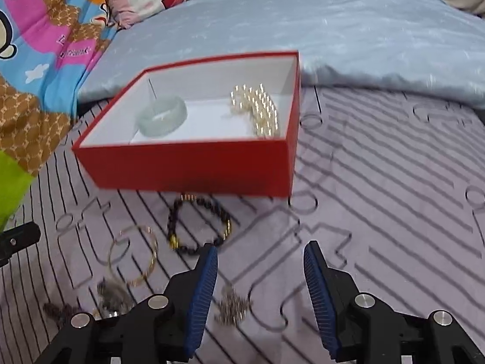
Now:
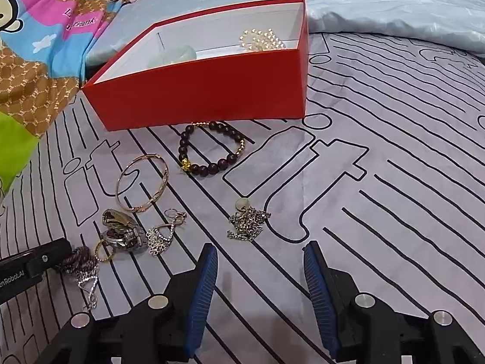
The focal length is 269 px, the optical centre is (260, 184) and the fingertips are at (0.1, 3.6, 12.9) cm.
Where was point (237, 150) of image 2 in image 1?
[223, 231]
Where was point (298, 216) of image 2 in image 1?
[279, 306]
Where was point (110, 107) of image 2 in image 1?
[100, 169]
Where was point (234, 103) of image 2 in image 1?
[222, 179]
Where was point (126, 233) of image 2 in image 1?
[121, 310]
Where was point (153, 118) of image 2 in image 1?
[142, 183]
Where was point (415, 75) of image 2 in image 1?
[406, 142]
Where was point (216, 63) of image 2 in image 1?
[204, 146]
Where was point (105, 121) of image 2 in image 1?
[95, 178]
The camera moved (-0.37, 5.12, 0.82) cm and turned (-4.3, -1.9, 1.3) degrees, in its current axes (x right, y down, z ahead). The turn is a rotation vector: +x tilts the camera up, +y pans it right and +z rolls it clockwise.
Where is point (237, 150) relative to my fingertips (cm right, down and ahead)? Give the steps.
Same point in image 1: (223, 231)
Lens distortion: small
Without the rotation = (223, 231) rotated by (4.3, 1.9, -1.3) degrees = (233, 211)
Parallax in y = 211 − 150 = 61 px
Pixels from centre = 211 − 184 = 27 px
Depth = (focal length × move down − pixels from centre × move ahead) ÷ parallax = (269 × 5.12 − 27 × 0.82) ÷ 61 = (1377.28 − 22.14) ÷ 61 = 1355.14 ÷ 61 = 22.2 cm
Right of the camera = (x − centre x) × depth ÷ focal length = (237 − 260) × 22.2 ÷ 269 = -1.9 cm
Down from the camera = (y − centre y) × depth ÷ focal length = (150 − 184) × 22.2 ÷ 269 = -2.8 cm
Offset = (right, down, depth) − fingertips = (-1.9, -2.8, 22.2) − (0.1, 3.6, 12.9) = (-2.0, -6.4, 9.3) cm
If I closed now, would that point be between the fingertips? no
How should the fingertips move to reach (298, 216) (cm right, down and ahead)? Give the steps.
Same point in image 1: (279, 306)
Lens distortion: too large to triangulate
Depth ≈ 17.3 cm
Right of the camera = (x − centre x) × depth ÷ focal length = (298 − 260) × 17.3 ÷ 269 = 2.4 cm
Down from the camera = (y − centre y) × depth ÷ focal length = (216 − 184) × 17.3 ÷ 269 = 2.1 cm
Offset = (right, down, depth) − fingertips = (2.4, 2.1, 17.3) − (0.1, 3.6, 12.9) = (2.3, -1.5, 4.4) cm
If I closed now, would that point be between the fingertips? no
